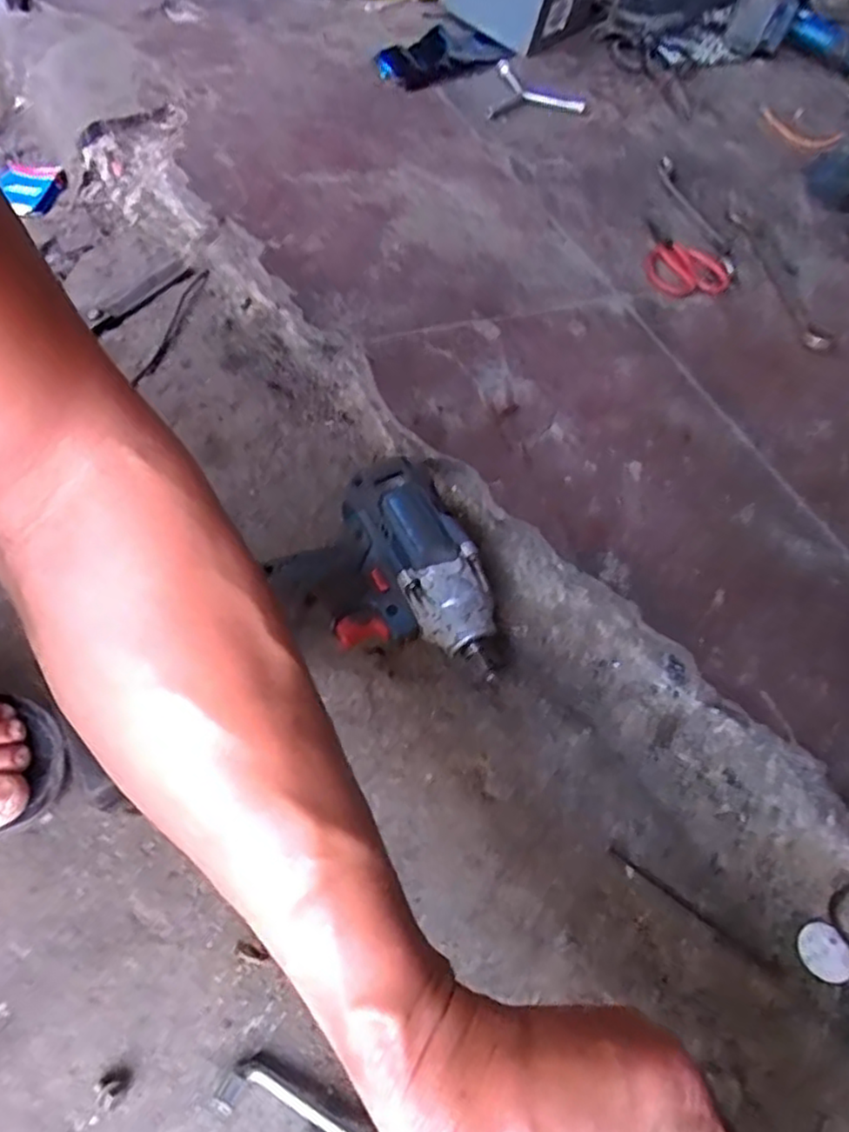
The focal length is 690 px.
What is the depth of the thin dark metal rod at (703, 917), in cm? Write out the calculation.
Edge pixels: (608, 848), (779, 978)
True span parallel to the image plane ≈ 11.1 cm
Span in pixels = √((779 - 608)² + (978 - 848)²) = 215 px
Distance from the camera = focal length · true span / span in pixels = 690 · 11.1 / 215 = 35.6 cm
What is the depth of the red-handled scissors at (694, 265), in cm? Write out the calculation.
Edge pixels: (647, 226), (732, 271)
True span parallel to the image plane ≈ 9.5 cm
Span in pixels = √((732 - 647)² + (271 - 226)²) = 96 px
Distance from the camera = focal length · true span / span in pixels = 690 · 9.5 / 96 = 68.3 cm
